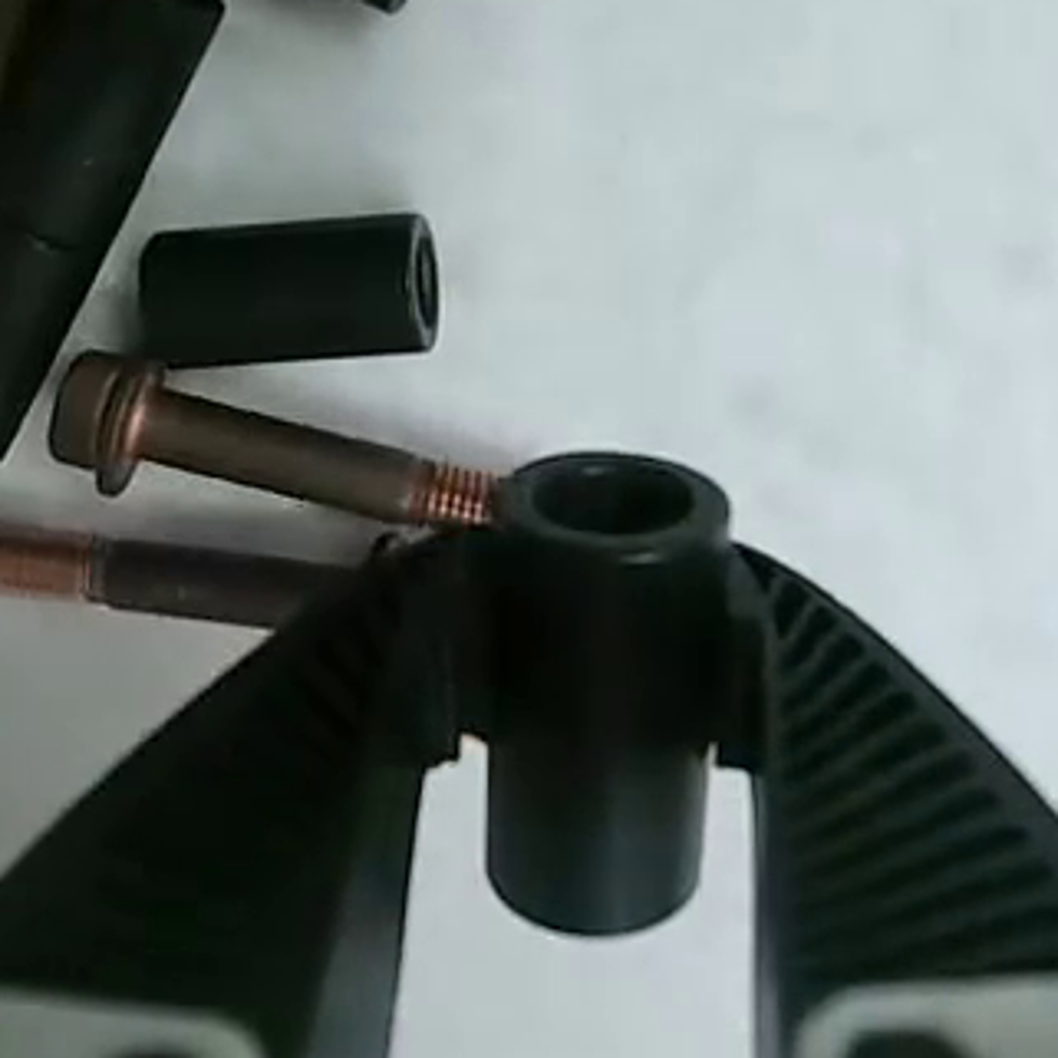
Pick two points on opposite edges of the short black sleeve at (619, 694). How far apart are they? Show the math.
Real size ≈ 4.1 cm
Endpoints: (619, 456), (619, 934)
Size in pixels = 934 − 456 = 478 px
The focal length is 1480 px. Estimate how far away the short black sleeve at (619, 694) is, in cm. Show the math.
Distance from the camera = focal length × real size ÷ size in pixels = 1480 × 4.1 ÷ 478 = 12.7 cm
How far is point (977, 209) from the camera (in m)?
0.188
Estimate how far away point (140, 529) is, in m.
0.205
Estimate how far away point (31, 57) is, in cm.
17.2
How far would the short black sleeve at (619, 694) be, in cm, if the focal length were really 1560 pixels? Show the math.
Distance from the camera = focal length × real size ÷ size in pixels = 1560 × 4.1 ÷ 478 = 13.4 cm
